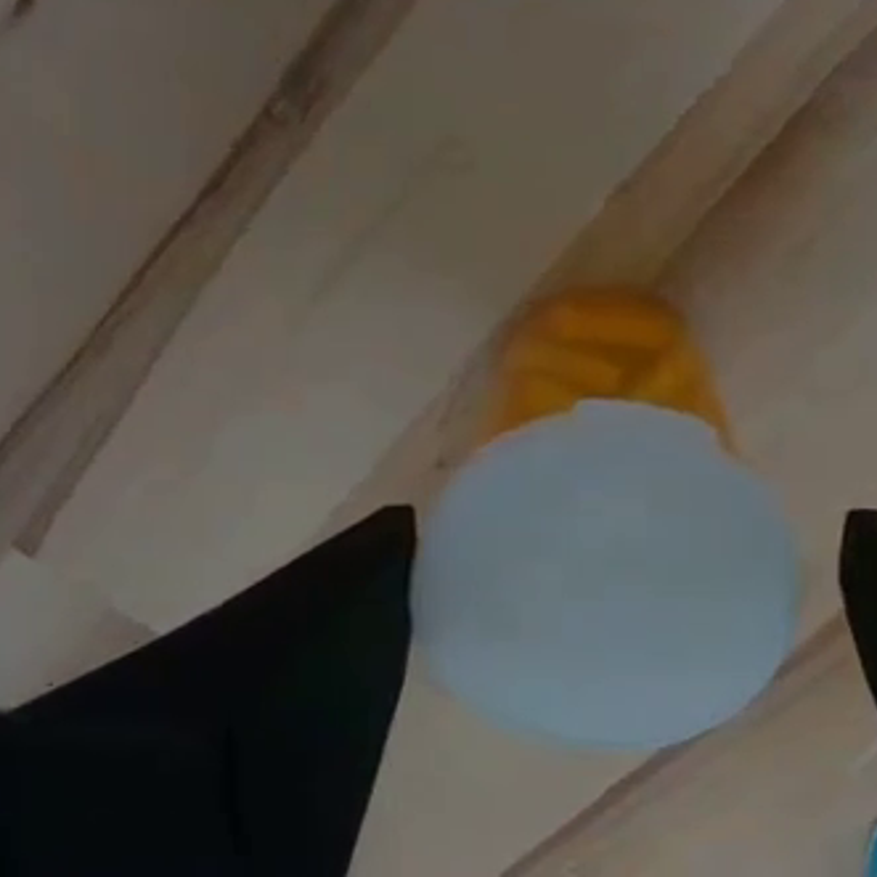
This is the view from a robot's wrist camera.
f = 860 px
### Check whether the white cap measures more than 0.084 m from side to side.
No

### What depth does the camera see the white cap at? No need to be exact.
About 0.09 m

